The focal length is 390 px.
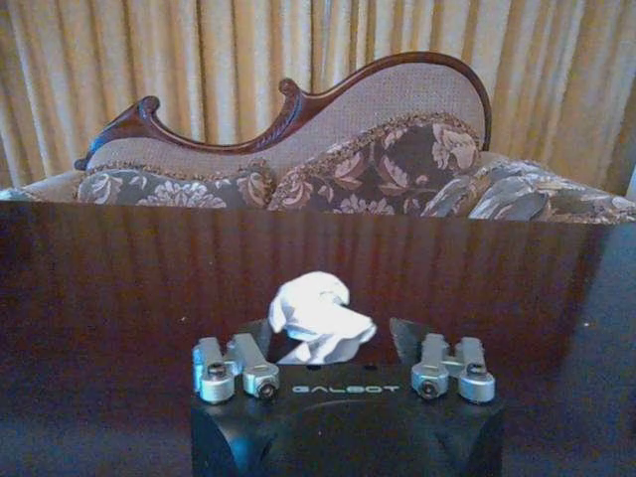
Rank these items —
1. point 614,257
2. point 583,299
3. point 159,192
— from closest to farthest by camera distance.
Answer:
point 583,299 < point 614,257 < point 159,192

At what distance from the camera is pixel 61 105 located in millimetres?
2047

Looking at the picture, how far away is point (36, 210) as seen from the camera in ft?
1.419

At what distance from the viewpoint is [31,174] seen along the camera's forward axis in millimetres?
2177

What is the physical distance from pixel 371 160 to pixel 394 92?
0.328m

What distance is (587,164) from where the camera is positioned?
2094mm

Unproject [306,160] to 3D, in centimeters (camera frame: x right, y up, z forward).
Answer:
(-3.0, 30.7, 148.0)

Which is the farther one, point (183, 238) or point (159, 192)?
point (159, 192)

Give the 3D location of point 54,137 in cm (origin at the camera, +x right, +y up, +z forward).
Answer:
(-141.6, 56.4, 209.4)

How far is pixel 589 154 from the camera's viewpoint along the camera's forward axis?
2075mm

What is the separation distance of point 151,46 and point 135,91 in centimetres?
24.6

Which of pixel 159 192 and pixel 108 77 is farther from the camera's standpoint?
pixel 108 77

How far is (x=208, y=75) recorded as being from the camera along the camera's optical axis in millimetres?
1972

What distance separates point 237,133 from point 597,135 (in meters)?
1.913

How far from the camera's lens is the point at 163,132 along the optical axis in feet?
5.165

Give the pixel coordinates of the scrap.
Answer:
(320,316)

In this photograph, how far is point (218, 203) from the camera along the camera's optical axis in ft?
4.523

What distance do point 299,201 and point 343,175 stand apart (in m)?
0.174
